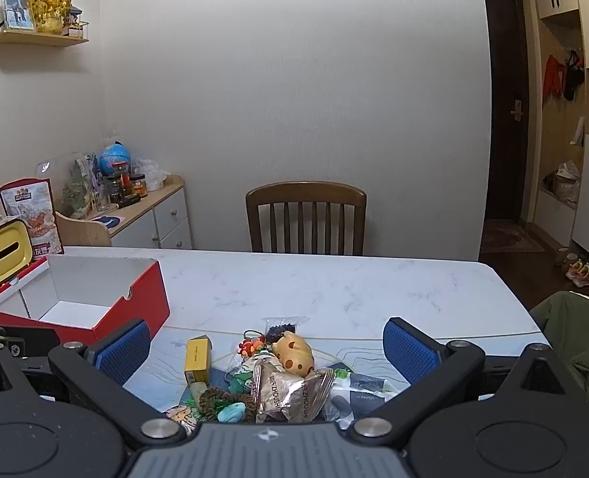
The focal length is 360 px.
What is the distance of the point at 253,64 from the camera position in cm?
127.1

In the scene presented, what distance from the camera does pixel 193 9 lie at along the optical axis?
3.932 ft

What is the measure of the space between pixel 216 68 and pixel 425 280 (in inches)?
43.67

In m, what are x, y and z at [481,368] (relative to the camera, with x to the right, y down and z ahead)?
(0.049, 0.034, 0.081)

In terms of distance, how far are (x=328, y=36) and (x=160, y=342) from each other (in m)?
1.193

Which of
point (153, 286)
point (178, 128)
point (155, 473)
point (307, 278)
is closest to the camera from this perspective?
point (155, 473)

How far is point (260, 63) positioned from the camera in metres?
1.267

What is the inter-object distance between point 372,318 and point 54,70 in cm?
131.9

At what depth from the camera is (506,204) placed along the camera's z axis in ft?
9.380

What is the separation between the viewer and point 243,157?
1413mm

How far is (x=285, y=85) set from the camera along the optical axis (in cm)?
129.3

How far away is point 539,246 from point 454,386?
3.087m

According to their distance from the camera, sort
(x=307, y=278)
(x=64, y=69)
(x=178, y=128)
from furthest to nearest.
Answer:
(x=178, y=128) > (x=64, y=69) > (x=307, y=278)

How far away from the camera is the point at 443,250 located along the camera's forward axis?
146.8cm

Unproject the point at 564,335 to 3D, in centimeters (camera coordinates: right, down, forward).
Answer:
(51.0, 18.0, 52.3)

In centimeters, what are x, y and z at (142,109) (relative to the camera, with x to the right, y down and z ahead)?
(-63.3, -55.1, 136.6)

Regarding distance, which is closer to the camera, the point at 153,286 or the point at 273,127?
the point at 153,286

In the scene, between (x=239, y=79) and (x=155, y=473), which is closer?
(x=155, y=473)

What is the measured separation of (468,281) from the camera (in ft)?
2.227

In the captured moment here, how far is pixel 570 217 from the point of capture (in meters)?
2.123

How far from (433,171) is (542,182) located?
1986mm

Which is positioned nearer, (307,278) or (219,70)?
(307,278)

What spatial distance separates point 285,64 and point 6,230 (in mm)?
1098
